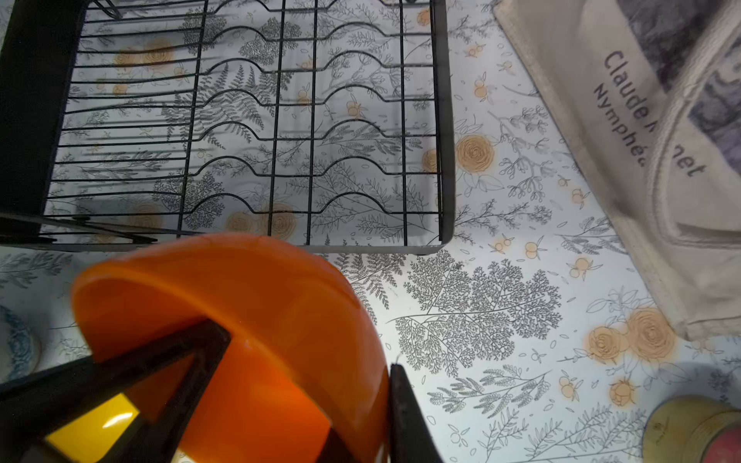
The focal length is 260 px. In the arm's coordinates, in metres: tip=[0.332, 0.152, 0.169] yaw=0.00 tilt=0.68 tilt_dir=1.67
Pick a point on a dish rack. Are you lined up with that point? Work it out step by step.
Dish rack: at (188, 116)
Spot straight below the gripper: (375, 381)
Offset right in the picture ≈ -0.229 m
Offset up in the picture ≈ 0.212 m
Picture right, in the arm's axes = (cos(yaw), sin(yaw)) = (cos(0.00), sin(0.00)) = (1.000, 0.000)
Picture up, in the arm's axes = (-sin(yaw), cos(yaw)) = (0.000, 1.000)
Move = offset right * picture right + offset up * picture up = -0.229 * (1.000, 0.000) + 0.212 * (0.000, 1.000) = (-0.229, 0.212) m
New position = tip + move = (0.332, 0.152) + (-0.229, 0.212) = (0.103, 0.364) m
Length of the move = sqrt((-0.229)^2 + 0.212^2) = 0.312 m
Lined up (within 0.02 m)? 0.312 >= 0.02, so no
